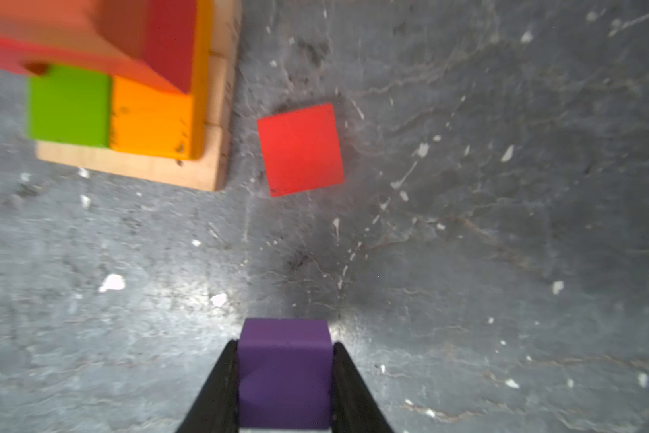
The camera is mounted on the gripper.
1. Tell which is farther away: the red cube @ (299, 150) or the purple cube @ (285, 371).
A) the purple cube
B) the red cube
B)
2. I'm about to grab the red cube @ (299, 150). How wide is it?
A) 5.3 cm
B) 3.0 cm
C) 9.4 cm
B)
